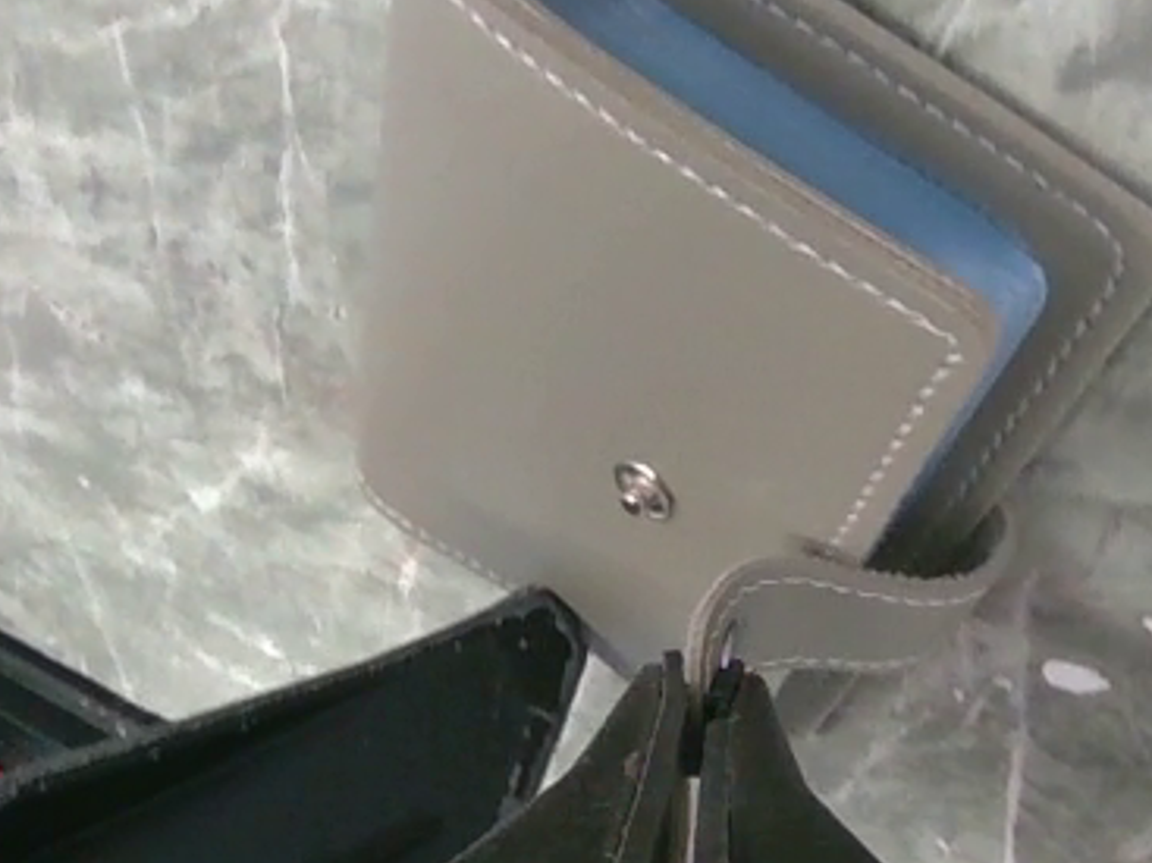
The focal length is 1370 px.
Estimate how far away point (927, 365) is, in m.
0.13
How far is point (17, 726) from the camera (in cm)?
37.0
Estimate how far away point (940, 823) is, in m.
0.20
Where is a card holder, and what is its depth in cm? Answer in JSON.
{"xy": [764, 284], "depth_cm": 13.4}
